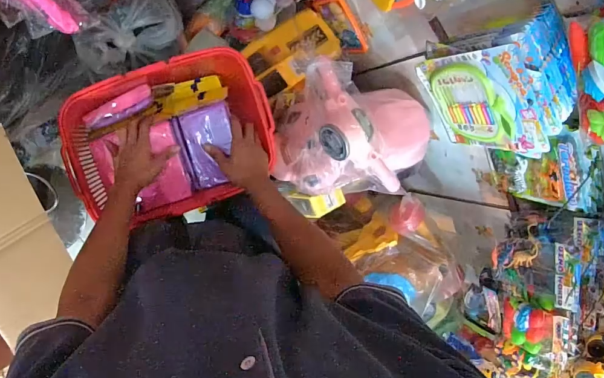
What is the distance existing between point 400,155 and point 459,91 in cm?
37.5

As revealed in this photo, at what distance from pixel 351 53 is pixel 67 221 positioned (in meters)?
1.307

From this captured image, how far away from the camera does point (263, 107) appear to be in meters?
0.746

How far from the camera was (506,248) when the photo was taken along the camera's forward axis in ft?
3.142

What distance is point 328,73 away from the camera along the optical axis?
0.837m

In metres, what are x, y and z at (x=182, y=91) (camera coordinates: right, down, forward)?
(-0.274, -0.232, 0.818)

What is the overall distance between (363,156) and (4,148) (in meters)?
0.707

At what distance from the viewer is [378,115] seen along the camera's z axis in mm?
1047

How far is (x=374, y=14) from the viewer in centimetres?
115.8

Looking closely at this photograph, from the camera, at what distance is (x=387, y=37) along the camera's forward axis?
119.2 centimetres

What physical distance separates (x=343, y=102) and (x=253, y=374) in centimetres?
68.3

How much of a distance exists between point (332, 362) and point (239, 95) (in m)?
0.599

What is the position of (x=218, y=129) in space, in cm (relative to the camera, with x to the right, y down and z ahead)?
(-16.4, -11.9, 72.0)

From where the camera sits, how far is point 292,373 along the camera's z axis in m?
0.248

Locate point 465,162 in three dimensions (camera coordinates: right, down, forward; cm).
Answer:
(62.4, -9.5, 130.4)

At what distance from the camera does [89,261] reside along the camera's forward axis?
1.415ft

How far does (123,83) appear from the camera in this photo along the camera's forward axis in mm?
641
